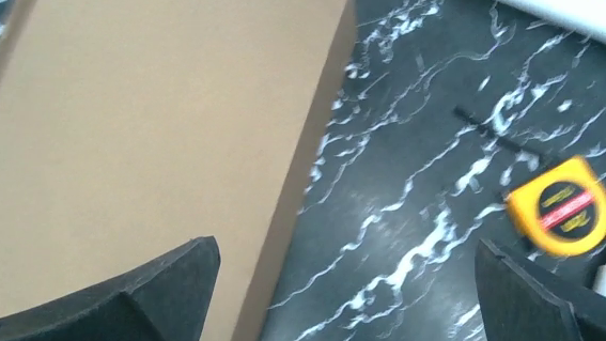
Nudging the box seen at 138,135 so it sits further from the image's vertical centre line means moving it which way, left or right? left
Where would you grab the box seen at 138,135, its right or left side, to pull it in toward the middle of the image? right
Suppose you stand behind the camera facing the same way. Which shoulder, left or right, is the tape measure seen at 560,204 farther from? left
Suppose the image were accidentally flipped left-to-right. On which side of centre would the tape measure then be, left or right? left
